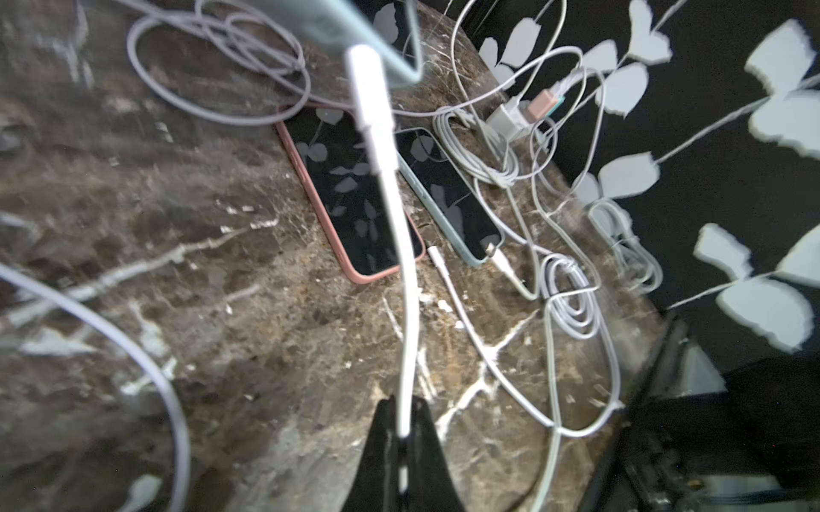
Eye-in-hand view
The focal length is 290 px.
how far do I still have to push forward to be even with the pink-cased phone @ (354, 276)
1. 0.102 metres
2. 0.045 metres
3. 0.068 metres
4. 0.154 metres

1.

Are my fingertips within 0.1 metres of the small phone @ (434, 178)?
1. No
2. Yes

1.

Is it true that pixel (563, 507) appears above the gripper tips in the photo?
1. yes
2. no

2.

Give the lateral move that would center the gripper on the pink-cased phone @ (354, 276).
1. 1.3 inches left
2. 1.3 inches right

1.

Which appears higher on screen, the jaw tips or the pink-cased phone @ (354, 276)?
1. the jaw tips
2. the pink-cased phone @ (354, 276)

2.

